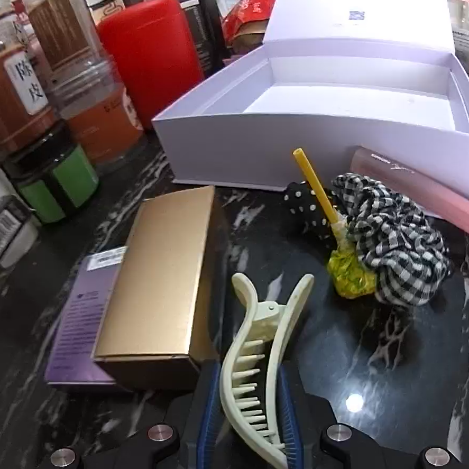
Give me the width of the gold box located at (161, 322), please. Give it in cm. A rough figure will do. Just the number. 5
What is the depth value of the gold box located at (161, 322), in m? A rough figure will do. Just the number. 0.12
